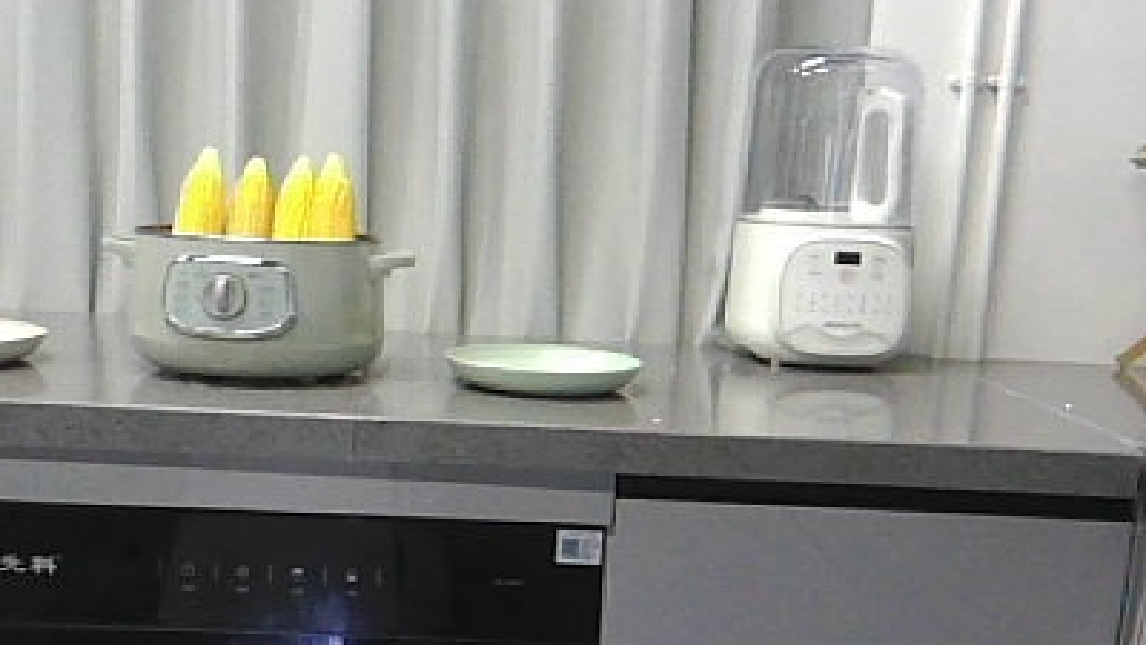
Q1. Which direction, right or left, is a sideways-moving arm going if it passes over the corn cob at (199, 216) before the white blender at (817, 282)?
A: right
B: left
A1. A: right

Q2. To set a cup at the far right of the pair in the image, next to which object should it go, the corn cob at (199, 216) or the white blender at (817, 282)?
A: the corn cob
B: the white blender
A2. B: the white blender

